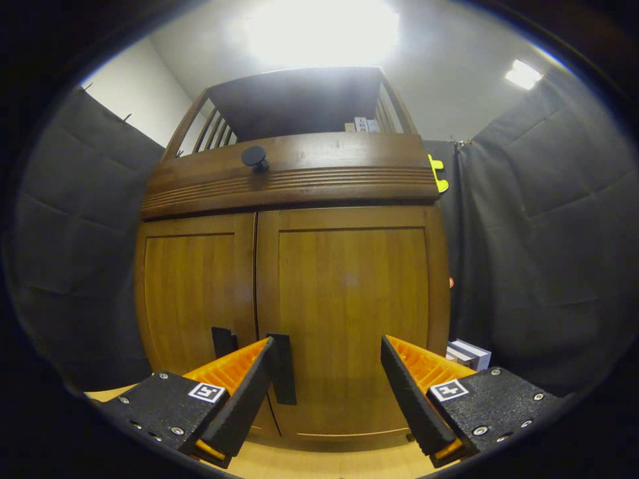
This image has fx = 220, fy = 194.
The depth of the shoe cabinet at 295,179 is 311 millimeters.
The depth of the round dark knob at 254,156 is 286 millimeters.
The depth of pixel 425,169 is 302 millimeters.
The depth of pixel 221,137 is 644 millimeters.
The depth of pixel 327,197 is 298 millimeters.
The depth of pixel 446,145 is 1011 millimeters.
